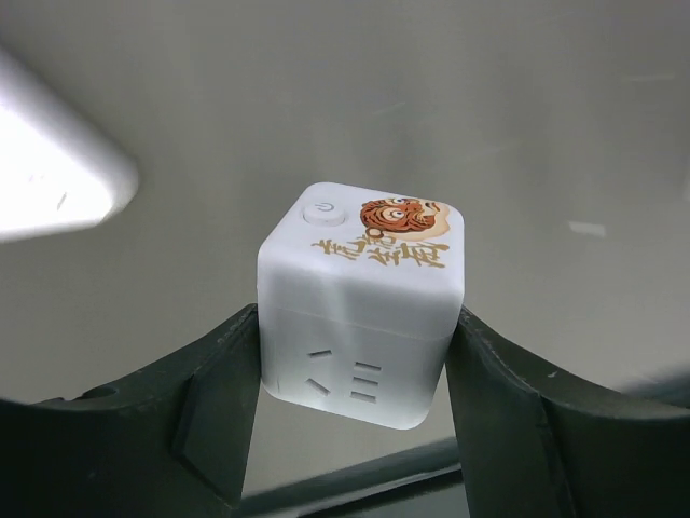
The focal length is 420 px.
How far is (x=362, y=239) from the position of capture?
4.71 inches

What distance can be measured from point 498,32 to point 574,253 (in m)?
0.136

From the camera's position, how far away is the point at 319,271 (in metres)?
0.110

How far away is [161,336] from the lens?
0.276 metres

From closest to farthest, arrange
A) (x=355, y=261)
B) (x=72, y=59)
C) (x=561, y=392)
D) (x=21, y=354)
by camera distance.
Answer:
(x=561, y=392) → (x=355, y=261) → (x=72, y=59) → (x=21, y=354)

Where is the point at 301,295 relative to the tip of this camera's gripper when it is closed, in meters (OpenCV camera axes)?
(-0.014, -0.010, -0.036)

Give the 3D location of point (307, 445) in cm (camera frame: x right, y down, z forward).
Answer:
(-3.1, 13.2, 29.9)

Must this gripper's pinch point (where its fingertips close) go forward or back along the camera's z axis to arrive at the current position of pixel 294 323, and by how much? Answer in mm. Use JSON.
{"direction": "back", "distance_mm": 31}

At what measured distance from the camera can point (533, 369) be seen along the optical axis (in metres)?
0.087

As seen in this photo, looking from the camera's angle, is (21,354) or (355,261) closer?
(355,261)

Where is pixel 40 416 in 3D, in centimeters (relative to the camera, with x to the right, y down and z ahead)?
(-3.2, 1.6, 4.3)

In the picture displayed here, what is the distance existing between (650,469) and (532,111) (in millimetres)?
228

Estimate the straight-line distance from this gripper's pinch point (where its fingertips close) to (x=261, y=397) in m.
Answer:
0.171

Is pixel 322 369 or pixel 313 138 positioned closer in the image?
pixel 322 369

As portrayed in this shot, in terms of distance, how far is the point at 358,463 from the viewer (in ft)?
0.998

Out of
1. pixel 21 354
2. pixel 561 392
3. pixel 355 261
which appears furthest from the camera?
pixel 21 354

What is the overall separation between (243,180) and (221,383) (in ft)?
0.561

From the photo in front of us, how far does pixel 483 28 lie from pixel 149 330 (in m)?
0.271

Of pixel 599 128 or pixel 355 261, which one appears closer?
pixel 355 261

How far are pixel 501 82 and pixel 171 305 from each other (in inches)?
9.44

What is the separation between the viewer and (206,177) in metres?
0.247

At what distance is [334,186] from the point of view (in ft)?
0.488

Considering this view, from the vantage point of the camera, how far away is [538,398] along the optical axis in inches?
2.74

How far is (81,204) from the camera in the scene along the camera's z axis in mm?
221

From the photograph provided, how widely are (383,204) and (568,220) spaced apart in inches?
6.62

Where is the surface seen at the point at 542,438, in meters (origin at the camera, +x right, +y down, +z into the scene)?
(0.031, 0.029, 0.067)

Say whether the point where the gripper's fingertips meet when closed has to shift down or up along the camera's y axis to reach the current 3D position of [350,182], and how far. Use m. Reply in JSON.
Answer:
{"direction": "up", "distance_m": 0.064}
